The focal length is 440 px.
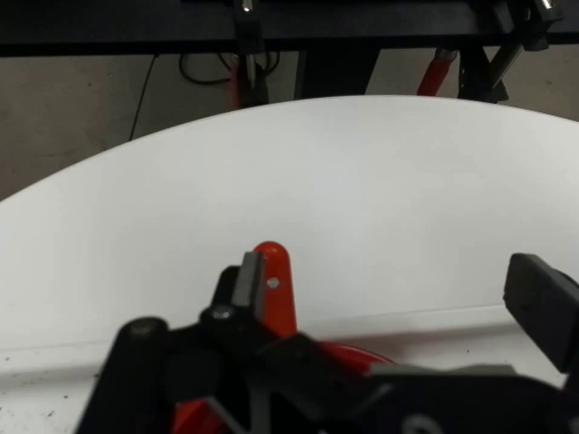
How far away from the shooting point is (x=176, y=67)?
4.028 feet

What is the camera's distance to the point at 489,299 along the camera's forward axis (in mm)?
279

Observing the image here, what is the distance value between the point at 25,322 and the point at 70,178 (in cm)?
9.3

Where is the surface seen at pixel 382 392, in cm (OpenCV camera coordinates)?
(1.7, 3.2, 8.1)

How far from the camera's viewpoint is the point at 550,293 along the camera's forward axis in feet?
0.434

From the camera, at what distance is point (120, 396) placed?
8.5cm

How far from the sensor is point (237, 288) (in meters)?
0.131

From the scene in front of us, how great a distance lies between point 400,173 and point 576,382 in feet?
0.758

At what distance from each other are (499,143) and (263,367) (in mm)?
289

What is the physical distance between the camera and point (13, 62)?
1.216 metres

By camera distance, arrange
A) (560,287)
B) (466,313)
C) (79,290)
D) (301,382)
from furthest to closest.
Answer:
(79,290) → (466,313) → (560,287) → (301,382)

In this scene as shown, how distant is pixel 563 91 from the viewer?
4.195 ft

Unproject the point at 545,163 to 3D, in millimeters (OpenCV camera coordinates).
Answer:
(184, -38, 315)

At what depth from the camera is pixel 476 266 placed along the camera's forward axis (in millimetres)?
286

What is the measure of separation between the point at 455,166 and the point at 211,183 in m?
0.171

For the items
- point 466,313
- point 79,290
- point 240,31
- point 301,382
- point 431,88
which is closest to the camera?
point 301,382

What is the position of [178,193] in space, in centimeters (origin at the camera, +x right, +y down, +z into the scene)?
(-7.3, -1.6, 29.4)

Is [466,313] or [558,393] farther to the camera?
[466,313]

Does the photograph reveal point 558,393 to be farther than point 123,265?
No

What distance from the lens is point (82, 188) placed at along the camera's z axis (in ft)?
0.957

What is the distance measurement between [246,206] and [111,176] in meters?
0.092

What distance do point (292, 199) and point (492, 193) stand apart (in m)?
0.139

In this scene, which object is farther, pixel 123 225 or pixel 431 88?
pixel 431 88
